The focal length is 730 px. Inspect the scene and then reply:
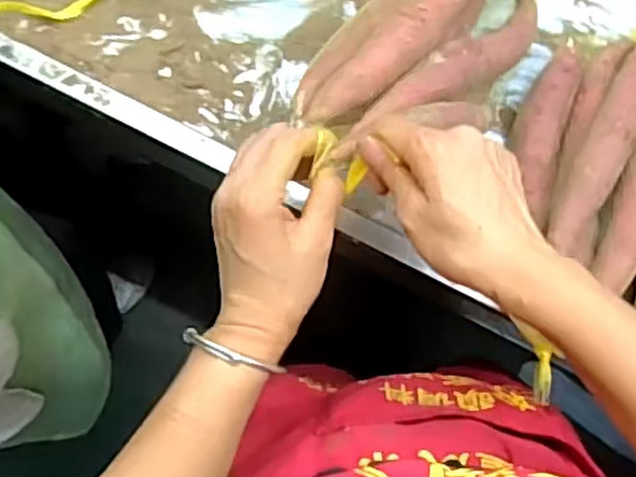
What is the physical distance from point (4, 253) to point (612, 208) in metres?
0.521

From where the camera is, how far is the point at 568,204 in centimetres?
53.9

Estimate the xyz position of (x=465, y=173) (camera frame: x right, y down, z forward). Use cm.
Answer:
(8.2, -3.6, 40.3)

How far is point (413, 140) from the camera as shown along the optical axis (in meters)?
0.416

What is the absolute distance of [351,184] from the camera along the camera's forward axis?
1.525 feet

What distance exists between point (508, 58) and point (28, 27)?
389 mm

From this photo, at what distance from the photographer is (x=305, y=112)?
0.497 metres

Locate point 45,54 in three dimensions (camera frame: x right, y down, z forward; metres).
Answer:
(-0.215, -0.146, 0.623)

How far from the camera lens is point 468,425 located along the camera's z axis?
46.8cm

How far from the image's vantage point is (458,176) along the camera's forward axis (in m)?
0.401

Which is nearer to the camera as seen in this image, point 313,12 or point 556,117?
point 556,117

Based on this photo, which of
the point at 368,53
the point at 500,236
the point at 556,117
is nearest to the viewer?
the point at 500,236

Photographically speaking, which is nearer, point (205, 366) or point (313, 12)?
point (205, 366)

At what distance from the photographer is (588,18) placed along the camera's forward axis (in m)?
0.632

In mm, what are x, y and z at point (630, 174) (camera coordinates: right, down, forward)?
(238, -48, 541)

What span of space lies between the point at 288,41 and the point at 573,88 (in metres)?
0.239

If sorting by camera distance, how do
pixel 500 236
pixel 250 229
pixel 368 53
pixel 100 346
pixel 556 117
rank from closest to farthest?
pixel 500 236 < pixel 250 229 < pixel 368 53 < pixel 556 117 < pixel 100 346

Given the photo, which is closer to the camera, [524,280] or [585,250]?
[524,280]

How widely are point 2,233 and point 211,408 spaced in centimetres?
37.8

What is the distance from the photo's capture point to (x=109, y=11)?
636mm

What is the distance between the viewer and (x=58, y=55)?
0.626 metres

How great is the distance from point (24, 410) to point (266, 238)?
0.392 m

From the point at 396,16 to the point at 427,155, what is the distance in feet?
0.550
